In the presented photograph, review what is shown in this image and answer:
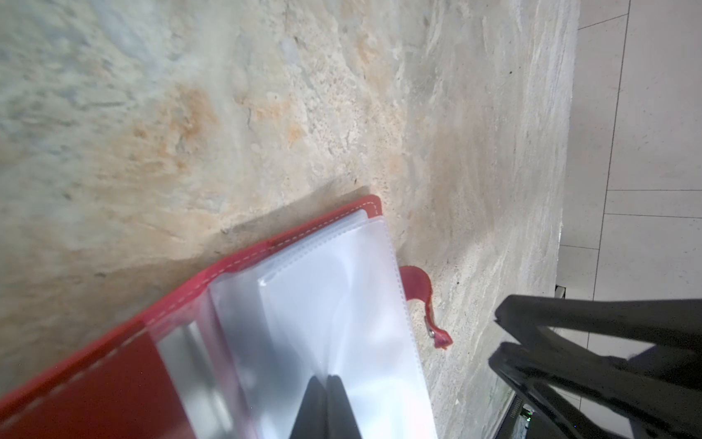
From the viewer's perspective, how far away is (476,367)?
25.9 cm

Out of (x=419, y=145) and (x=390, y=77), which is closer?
(x=390, y=77)

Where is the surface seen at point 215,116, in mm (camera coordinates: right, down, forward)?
(-38, -27, 74)

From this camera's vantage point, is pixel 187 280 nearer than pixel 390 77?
Yes

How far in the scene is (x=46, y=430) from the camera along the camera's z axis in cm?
5.1

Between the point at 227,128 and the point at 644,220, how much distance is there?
0.668m

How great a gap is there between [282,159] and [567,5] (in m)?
0.458

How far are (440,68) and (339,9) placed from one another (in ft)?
0.264

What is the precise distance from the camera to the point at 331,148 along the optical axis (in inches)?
4.22

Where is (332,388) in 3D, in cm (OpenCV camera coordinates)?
(-0.6, 4.8, 8.3)

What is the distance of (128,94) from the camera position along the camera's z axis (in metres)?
0.060

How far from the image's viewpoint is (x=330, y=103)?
0.344 feet

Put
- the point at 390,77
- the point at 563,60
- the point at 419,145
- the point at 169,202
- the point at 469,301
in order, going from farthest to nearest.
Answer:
the point at 563,60
the point at 469,301
the point at 419,145
the point at 390,77
the point at 169,202

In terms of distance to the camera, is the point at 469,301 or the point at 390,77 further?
the point at 469,301

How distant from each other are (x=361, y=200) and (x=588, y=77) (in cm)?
57.8

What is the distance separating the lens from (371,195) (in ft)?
0.413

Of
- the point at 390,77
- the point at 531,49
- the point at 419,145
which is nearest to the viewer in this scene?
the point at 390,77

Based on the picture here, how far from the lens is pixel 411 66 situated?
0.142 metres

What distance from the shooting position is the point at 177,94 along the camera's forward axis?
6.7 cm

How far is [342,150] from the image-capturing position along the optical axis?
111 millimetres

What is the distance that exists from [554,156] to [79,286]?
1.637 feet

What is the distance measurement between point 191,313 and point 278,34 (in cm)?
8.2

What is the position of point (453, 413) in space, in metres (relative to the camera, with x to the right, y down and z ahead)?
(0.081, 0.146, 0.228)
